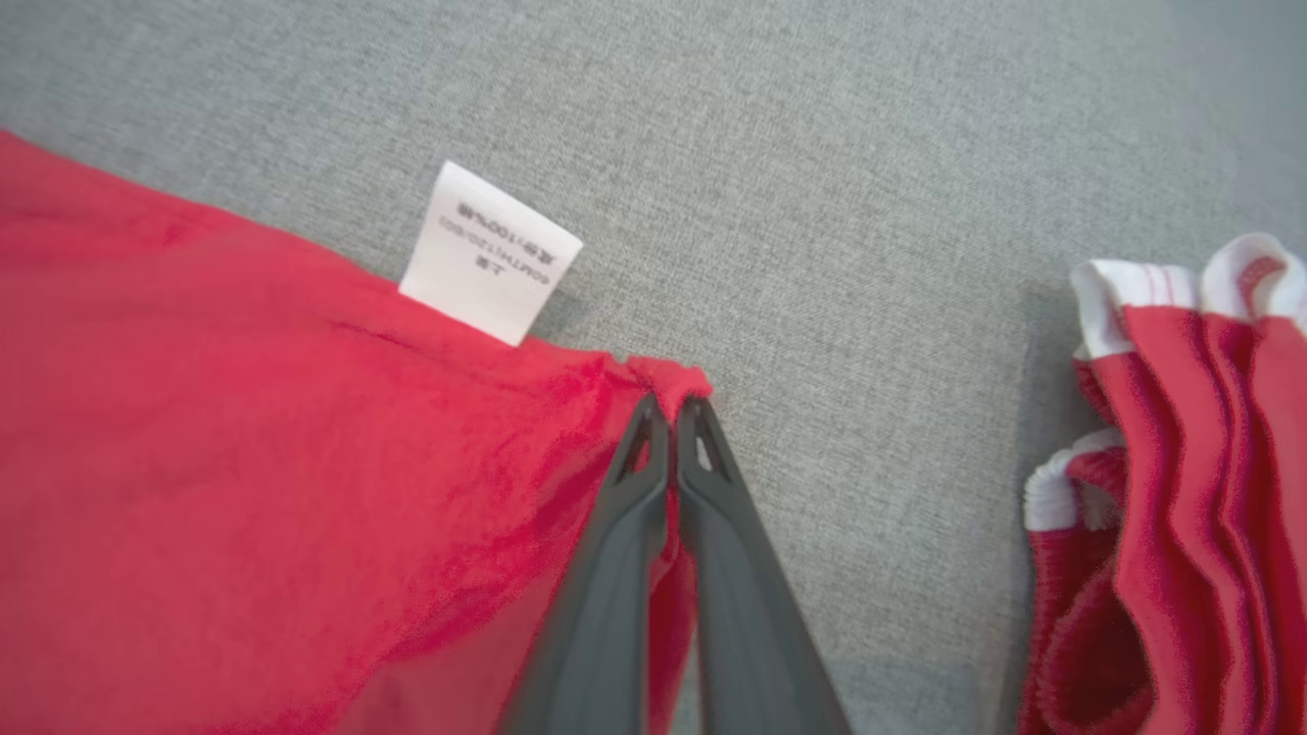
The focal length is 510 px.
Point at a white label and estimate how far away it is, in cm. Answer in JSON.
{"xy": [490, 253], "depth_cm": 9.2}
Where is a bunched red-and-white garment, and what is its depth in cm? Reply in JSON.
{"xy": [1174, 490], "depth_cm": 9.8}
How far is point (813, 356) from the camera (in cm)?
13.0
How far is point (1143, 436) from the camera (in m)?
0.102
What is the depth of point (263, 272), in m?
0.104
